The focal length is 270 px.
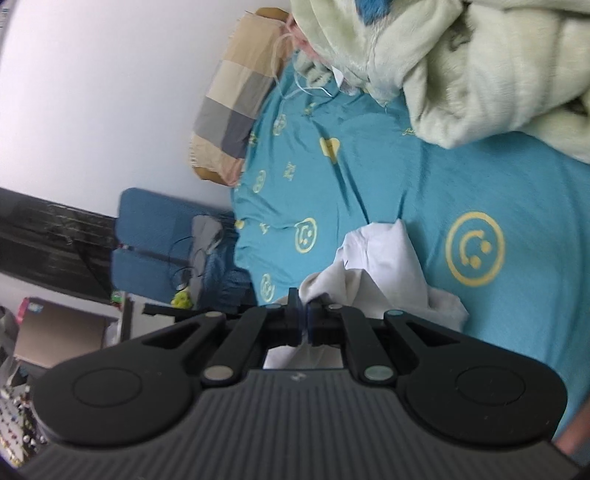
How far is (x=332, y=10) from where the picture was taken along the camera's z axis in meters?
0.24

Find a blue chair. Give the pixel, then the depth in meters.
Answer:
(155, 236), 1.397 meters

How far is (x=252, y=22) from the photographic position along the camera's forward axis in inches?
33.80

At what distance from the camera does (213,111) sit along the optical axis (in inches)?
38.97

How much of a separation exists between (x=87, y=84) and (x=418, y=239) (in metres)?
1.47

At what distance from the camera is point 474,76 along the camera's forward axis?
0.14m

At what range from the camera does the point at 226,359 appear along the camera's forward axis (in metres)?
0.06

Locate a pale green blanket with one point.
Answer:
(461, 59)

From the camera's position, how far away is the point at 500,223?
22.5 centimetres

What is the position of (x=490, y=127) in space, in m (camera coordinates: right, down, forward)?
(0.142, -0.076, 0.158)

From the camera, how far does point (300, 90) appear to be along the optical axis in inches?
28.71

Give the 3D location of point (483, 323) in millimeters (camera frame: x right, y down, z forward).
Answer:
(179, 91, 212)

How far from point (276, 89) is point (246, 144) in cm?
23.5

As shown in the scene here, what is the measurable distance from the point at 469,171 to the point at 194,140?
109.5 centimetres

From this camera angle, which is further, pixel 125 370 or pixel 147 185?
pixel 147 185

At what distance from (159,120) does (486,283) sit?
4.494 feet

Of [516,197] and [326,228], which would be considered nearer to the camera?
[516,197]

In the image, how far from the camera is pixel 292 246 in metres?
0.58

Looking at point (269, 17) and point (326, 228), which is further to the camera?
point (269, 17)
